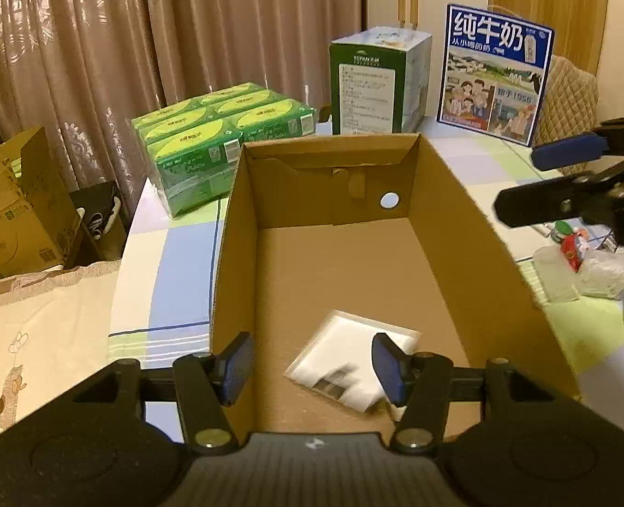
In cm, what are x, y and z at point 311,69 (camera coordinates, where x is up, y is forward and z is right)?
(78.8, 133.2, -0.5)

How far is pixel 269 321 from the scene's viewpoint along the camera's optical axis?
0.351m

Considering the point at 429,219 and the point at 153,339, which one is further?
the point at 429,219

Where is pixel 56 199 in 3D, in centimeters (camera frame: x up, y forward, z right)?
(18.0, 89.2, -84.1)

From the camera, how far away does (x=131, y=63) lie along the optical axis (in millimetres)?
1152

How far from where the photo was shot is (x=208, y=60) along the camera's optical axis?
3.978 feet

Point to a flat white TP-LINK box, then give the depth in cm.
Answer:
[347, 354], 31.5 cm

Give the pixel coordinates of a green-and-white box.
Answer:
[379,82]

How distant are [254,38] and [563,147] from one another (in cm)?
136.6

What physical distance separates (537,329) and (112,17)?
1590 millimetres

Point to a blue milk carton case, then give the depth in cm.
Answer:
[499,68], 55.4 cm

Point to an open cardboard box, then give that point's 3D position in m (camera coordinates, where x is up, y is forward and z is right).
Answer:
(457, 221), at (0.031, 0.310, 0.140)

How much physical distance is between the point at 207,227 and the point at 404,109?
0.353m

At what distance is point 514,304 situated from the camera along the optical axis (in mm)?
222

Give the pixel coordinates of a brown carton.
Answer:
(5,221)

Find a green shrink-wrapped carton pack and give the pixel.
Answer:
[227,147]

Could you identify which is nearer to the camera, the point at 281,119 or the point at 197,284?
the point at 197,284

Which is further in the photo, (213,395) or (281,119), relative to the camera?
(281,119)

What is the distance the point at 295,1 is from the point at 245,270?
1.286m

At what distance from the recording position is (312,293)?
377 millimetres

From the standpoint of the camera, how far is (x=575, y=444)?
46mm

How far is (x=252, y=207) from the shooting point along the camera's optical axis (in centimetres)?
41.9

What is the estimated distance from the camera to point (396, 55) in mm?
443
